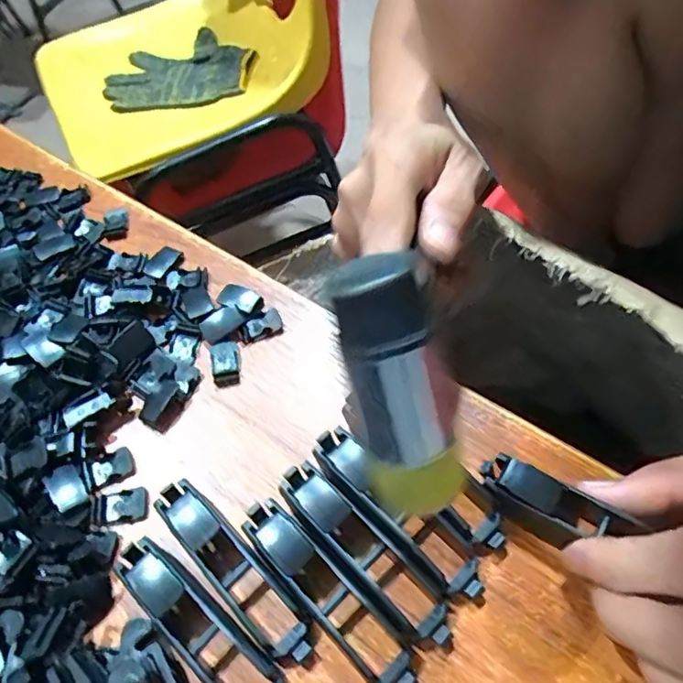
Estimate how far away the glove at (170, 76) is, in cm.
76.3
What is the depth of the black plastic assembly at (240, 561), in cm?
19.5
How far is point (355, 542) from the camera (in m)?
0.187
